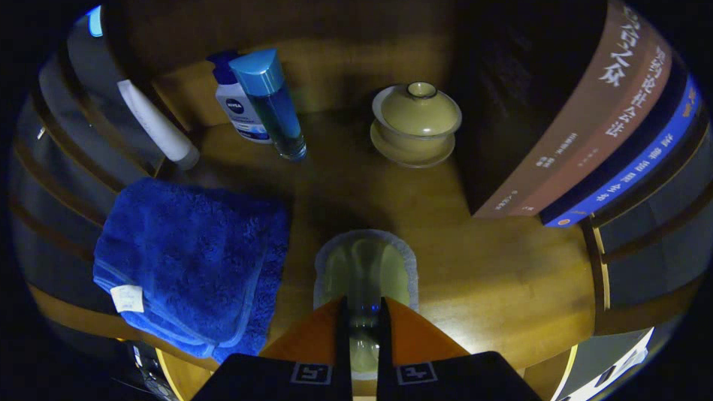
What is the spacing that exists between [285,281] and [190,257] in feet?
0.28

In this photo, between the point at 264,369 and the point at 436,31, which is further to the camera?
the point at 436,31

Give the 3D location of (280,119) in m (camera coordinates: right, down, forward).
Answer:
(-0.068, -0.083, 0.201)

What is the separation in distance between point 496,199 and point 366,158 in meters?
0.14

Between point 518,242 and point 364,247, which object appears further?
point 518,242

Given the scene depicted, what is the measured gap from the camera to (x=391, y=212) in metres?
0.23

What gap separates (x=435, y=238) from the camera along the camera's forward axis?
0.687 ft

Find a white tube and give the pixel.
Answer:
[155, 122]

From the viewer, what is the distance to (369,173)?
24.7cm

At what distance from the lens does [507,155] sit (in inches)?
5.78

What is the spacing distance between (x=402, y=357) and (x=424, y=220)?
0.533ft

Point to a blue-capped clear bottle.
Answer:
(271,104)

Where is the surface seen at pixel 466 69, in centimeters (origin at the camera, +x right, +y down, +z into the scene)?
(10.9, -15.2, 19.6)

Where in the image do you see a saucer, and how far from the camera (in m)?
(414, 161), 0.231 m

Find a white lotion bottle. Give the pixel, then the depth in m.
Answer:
(237,106), 0.212 m

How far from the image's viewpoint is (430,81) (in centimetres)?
23.3

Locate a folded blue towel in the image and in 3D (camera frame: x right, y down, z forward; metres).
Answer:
[192,261], at (-0.122, 0.052, 0.149)

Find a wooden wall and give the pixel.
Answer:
[330,2]

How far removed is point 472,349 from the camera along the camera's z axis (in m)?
0.16

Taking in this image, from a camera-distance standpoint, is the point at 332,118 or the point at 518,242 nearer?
the point at 518,242

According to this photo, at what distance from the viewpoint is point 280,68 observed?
0.16 m

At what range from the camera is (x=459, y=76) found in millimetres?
217

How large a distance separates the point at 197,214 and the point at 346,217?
13.3 centimetres
